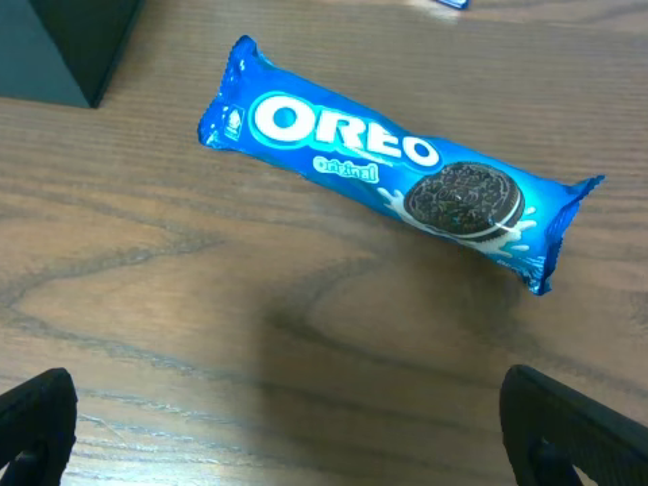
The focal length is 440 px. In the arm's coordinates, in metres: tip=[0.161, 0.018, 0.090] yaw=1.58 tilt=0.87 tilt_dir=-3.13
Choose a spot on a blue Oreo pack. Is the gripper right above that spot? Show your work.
Blue Oreo pack: pixel (475, 201)
Where the gripper would land: (282, 424)
Gap right in the picture ≈ 0.082 m
Gap up in the picture ≈ 0.086 m
Picture right, in the arm's axes = (cos(yaw), sin(yaw)) = (cos(1.58), sin(1.58)) = (-0.009, 1.000)
Picture up, in the arm's axes = (-sin(yaw), cos(yaw)) = (-1.000, -0.009)
Move = gap right × picture right + gap up × picture up = 0.082 × (-0.009, 1.000) + 0.086 × (-1.000, -0.009) = (-0.087, 0.081) m
New position = tip + move = (0.161, 0.018) + (-0.087, 0.081) = (0.074, 0.099) m
Length of the move = √((-0.087)² + 0.081²) = 0.119 m
Lined up (within 0.02 m)? 0.119 ≥ 0.02, so no
